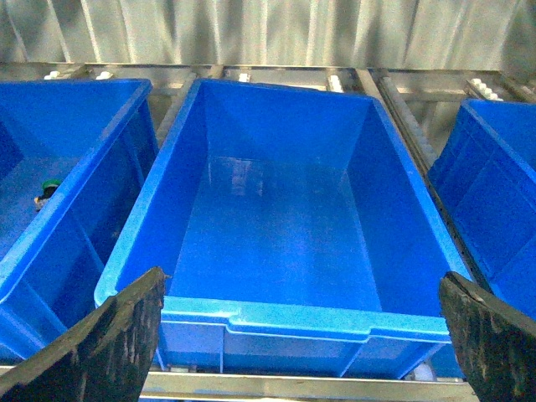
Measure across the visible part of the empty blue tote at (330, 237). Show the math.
Real size ≈ 34.5 cm
Endpoints: (129, 216), (456, 251)
Apparent size = sqrt((456 - 129)^2 + (251 - 216)^2) = 329 px
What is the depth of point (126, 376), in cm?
8.0
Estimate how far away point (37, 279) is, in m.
0.320
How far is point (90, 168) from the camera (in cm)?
39.7
